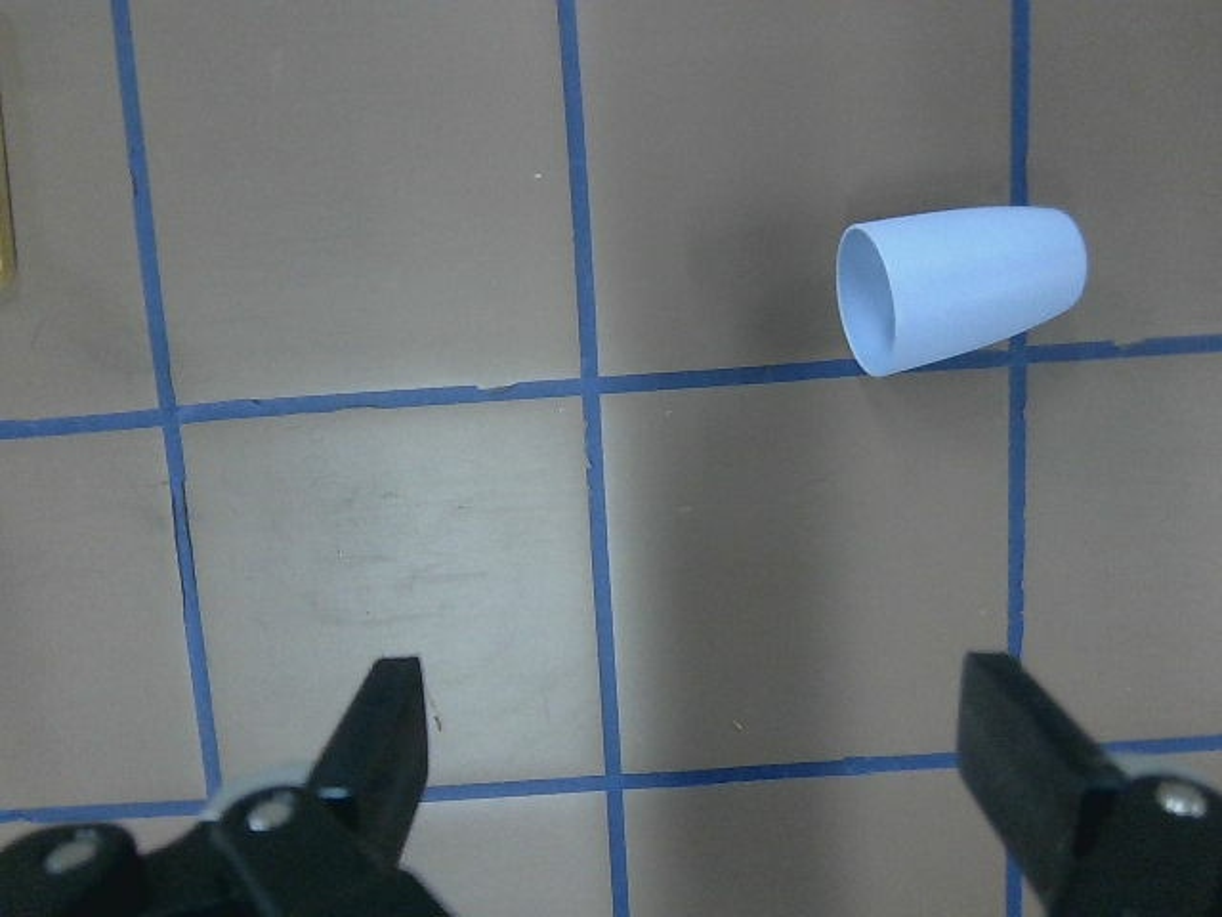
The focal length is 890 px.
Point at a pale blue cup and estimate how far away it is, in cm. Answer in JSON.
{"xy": [944, 285], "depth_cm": 43.6}
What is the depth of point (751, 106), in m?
0.493
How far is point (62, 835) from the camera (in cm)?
9.3
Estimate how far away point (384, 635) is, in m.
0.535
